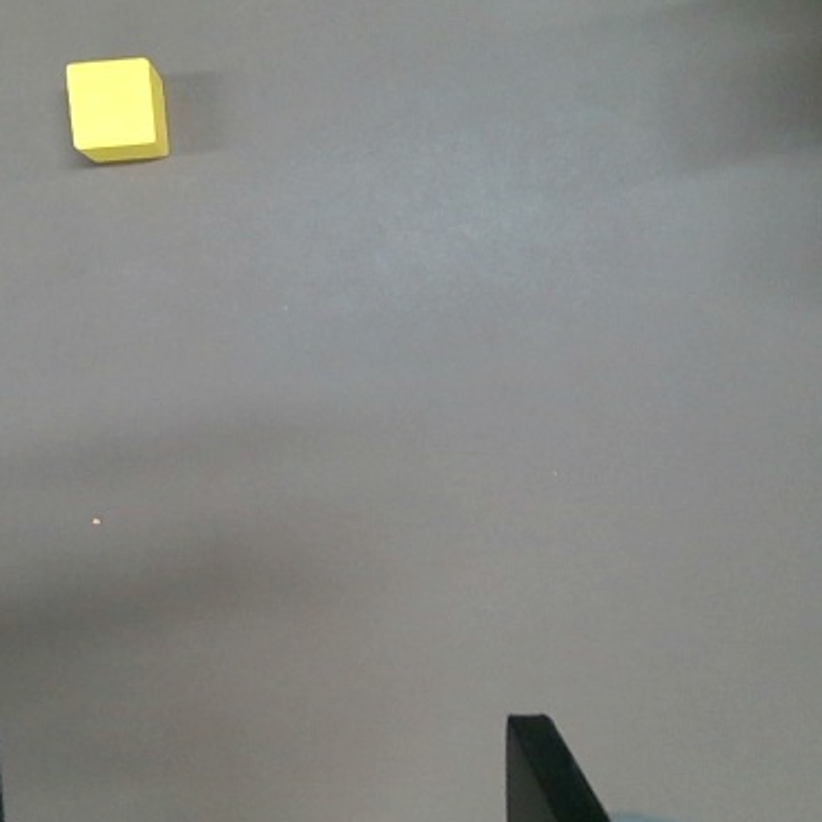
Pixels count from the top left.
The in-plane displacement between the gripper axis and the block amounts to 3.9 inches to the left and 7.9 inches up.
For the fingertips to be even with the block, the arm must advance 14.4 inches.
